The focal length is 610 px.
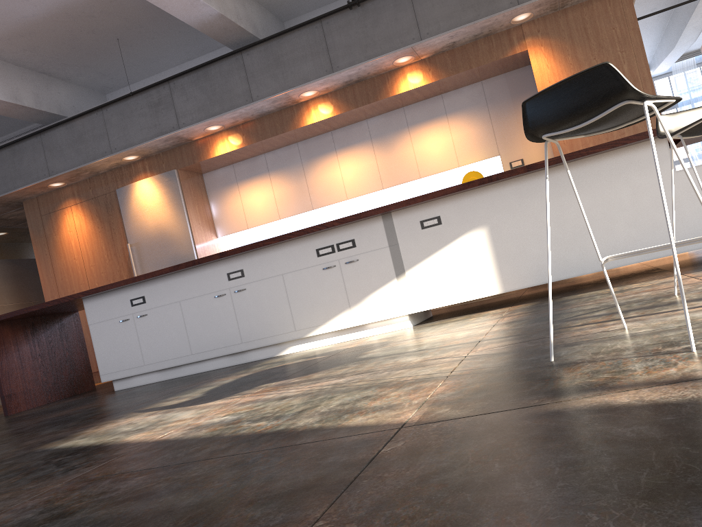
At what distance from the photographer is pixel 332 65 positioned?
21.4 ft

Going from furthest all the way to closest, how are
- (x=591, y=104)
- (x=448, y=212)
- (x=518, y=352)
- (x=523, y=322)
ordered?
(x=448, y=212) > (x=523, y=322) > (x=518, y=352) > (x=591, y=104)

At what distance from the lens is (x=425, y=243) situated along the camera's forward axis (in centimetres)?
467

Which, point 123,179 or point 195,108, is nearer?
point 195,108

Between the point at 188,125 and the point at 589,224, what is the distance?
15.9ft

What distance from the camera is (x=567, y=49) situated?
6.26m

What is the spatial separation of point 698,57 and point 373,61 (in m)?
11.1

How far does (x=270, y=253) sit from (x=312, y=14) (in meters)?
4.07

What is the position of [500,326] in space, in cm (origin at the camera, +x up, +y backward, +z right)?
(-27, -330, 67)

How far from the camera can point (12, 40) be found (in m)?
6.72

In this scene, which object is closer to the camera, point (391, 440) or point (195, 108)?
point (391, 440)

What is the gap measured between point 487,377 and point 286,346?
3409mm

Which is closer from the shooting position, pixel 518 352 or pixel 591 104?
pixel 591 104

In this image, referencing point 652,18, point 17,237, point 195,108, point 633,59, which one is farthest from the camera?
point 652,18

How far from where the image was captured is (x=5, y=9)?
20.1ft

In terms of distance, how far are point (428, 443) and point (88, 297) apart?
5.17 metres

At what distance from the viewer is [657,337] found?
1.91 metres

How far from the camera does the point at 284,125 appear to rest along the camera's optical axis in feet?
23.9

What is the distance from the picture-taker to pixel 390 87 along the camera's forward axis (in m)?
6.86

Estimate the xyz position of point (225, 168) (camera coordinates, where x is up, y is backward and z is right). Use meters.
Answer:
(1.45, -8.16, -2.04)

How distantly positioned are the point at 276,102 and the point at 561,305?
459 centimetres

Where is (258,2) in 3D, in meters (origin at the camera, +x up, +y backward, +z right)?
(3.23, -7.15, -1.39)

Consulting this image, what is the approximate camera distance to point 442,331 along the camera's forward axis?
379cm
